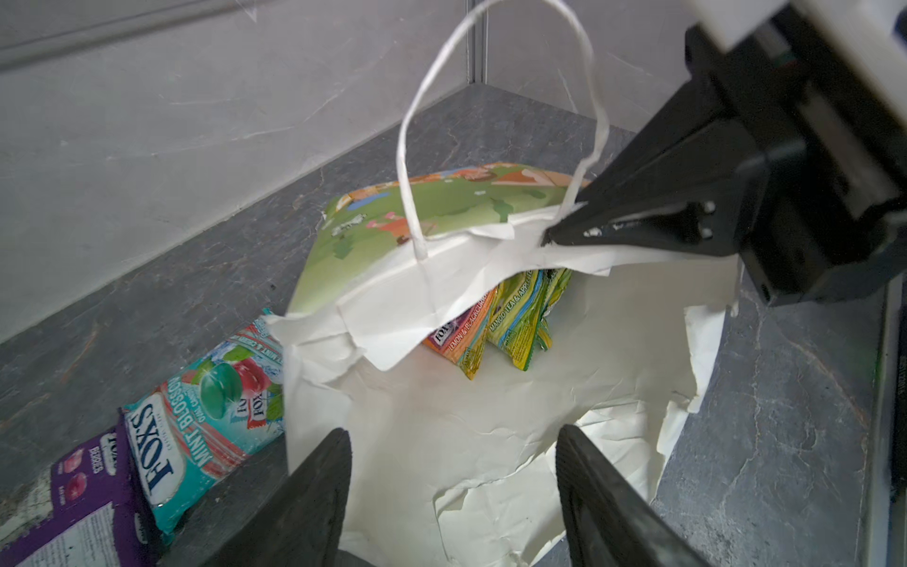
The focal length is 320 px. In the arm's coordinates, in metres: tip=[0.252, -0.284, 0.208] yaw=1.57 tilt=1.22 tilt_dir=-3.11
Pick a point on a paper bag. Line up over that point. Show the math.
Paper bag: pixel (442, 417)
Where the gripper would land: (470, 526)
Offset right in the picture ~ -0.021 m
Offset up in the picture ~ 0.070 m
Picture right, in the arm's axes = (cos(yaw), sin(yaw)) = (cos(1.57), sin(1.57)) = (0.001, 1.000)
Picture up, in the arm's axes = (-sin(yaw), cos(yaw)) = (-1.000, 0.001)
Move = offset right * picture right + offset up * picture up = -0.021 * (0.001, 1.000) + 0.070 * (-1.000, 0.001) = (-0.070, -0.021) m
Target = tip + move = (0.252, -0.284) + (-0.070, -0.021) = (0.182, -0.305) m
Length of the move = sqrt((-0.070)**2 + (-0.021)**2) = 0.073 m
Already lined up (within 0.02 m)? 0.073 >= 0.02, so no
